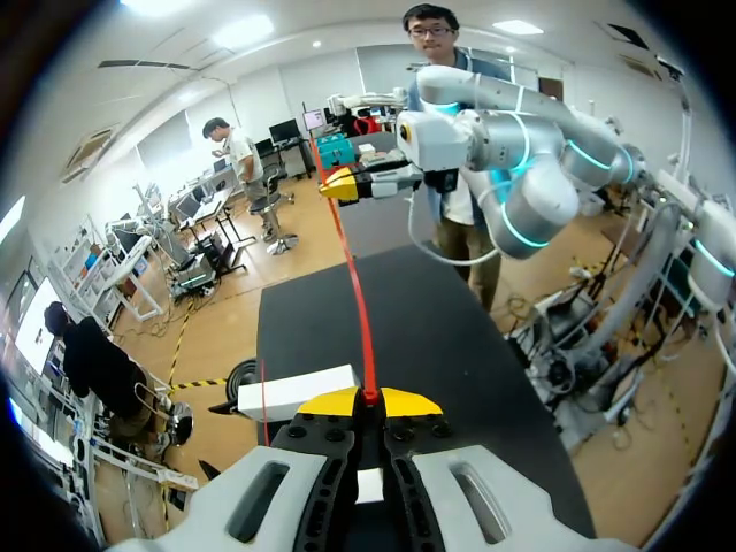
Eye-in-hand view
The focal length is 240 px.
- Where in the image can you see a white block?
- (301, 391)
